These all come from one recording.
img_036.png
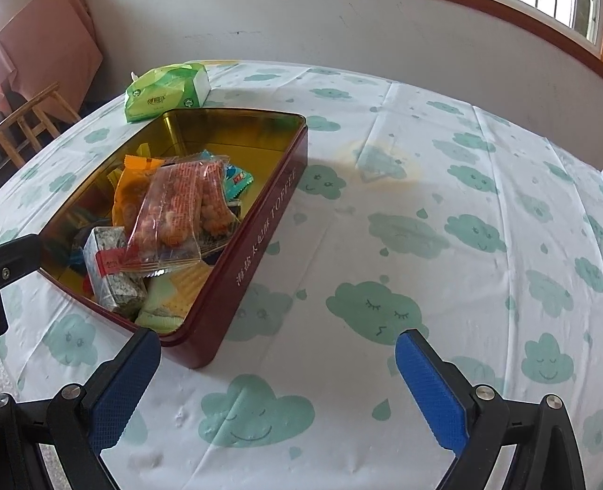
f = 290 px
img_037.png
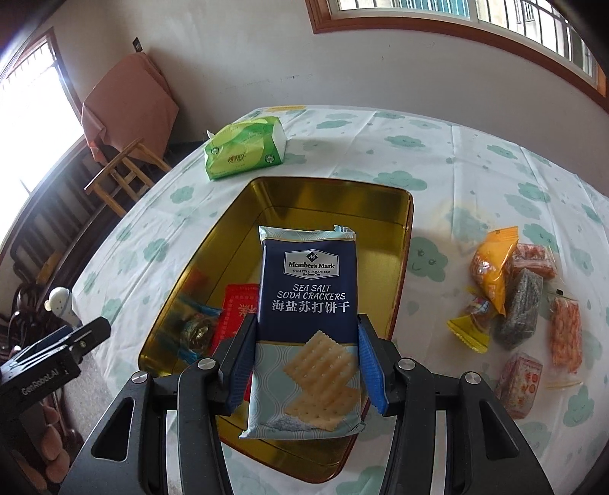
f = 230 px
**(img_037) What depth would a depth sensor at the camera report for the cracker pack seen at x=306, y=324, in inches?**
about 4.2 inches

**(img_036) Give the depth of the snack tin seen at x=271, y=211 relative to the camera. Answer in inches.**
about 8.3 inches

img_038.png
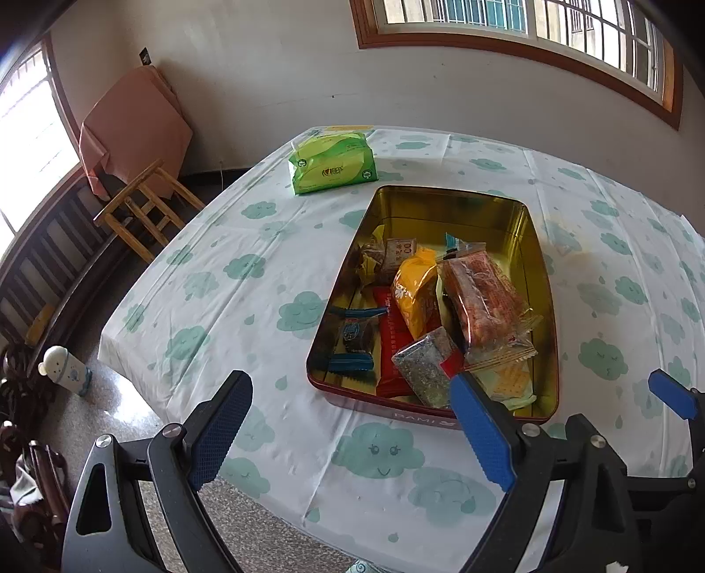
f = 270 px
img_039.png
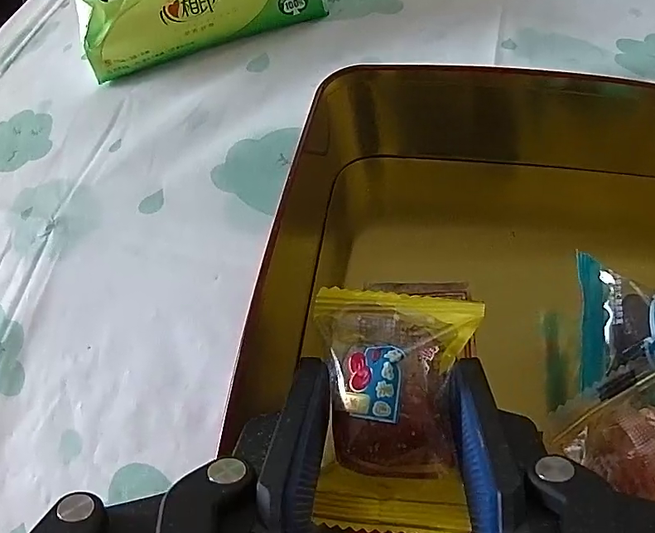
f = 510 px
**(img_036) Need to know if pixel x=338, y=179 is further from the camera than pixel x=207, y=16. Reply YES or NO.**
NO

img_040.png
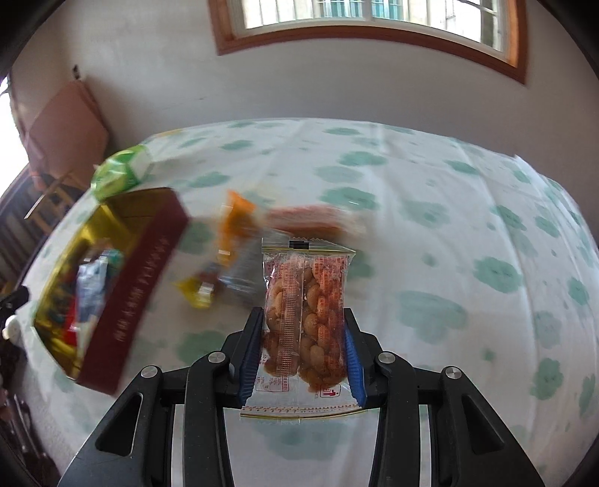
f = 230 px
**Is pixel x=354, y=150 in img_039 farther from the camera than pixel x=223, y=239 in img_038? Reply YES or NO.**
NO

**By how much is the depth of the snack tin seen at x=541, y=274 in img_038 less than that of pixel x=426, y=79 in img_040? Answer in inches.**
19.1 inches

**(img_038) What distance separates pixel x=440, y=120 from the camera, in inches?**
about 38.5 inches

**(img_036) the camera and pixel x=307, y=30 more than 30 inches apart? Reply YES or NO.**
YES

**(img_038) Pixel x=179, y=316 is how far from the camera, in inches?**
about 11.6 inches

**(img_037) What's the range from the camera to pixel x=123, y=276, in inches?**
about 11.4 inches

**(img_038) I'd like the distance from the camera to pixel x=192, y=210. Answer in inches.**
about 72.6 inches

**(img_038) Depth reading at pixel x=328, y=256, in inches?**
about 12.1 inches

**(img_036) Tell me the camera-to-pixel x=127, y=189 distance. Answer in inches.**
about 7.5 inches

